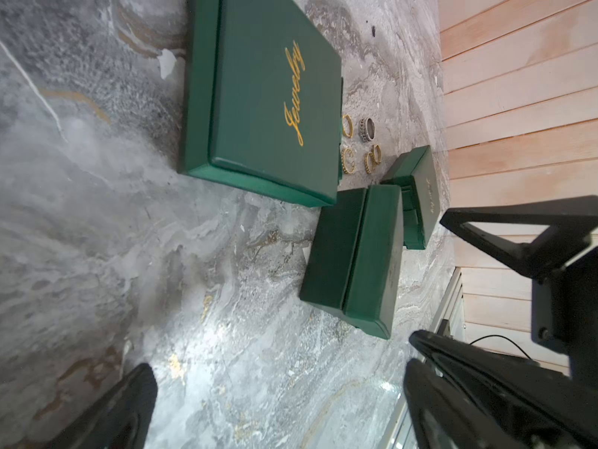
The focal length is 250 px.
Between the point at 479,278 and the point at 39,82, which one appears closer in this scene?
the point at 39,82

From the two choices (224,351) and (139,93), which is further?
(224,351)

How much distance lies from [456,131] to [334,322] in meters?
0.590

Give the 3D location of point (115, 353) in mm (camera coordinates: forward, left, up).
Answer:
(87, 69, -45)

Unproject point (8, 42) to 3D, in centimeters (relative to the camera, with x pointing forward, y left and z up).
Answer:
(6.9, 8.7, 5.1)

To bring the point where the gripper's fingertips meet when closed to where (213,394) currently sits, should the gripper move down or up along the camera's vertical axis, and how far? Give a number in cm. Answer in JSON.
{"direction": "down", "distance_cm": 2.5}

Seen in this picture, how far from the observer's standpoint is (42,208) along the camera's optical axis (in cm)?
7.3

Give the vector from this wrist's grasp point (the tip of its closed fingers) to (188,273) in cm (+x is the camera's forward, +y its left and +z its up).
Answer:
(1.7, 4.3, 3.1)

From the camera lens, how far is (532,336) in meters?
0.190

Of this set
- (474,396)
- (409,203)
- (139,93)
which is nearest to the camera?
(139,93)

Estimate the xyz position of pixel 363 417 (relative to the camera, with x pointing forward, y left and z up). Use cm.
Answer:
(24.1, -6.0, -17.1)

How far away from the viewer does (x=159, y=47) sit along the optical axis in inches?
4.08

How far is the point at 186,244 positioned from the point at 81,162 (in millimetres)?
47

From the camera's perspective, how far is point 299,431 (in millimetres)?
168

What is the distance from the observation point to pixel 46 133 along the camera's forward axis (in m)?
0.075

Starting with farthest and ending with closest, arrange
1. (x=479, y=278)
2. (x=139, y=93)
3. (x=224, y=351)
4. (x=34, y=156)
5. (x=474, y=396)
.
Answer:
(x=479, y=278) → (x=474, y=396) → (x=224, y=351) → (x=139, y=93) → (x=34, y=156)

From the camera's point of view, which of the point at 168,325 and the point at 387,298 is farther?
the point at 387,298

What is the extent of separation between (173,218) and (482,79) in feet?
2.271

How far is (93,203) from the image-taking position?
3.31 inches

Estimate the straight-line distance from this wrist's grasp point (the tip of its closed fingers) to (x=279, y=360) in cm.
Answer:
6.7

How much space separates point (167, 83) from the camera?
10.6cm

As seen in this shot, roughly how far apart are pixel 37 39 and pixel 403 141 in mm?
354

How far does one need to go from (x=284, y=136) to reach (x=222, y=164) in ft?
0.119

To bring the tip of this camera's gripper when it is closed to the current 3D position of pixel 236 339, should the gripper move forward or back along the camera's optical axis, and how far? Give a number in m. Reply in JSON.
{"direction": "forward", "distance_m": 0.036}

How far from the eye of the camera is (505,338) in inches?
26.05

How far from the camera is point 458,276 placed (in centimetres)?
64.4

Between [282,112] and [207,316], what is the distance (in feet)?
0.312
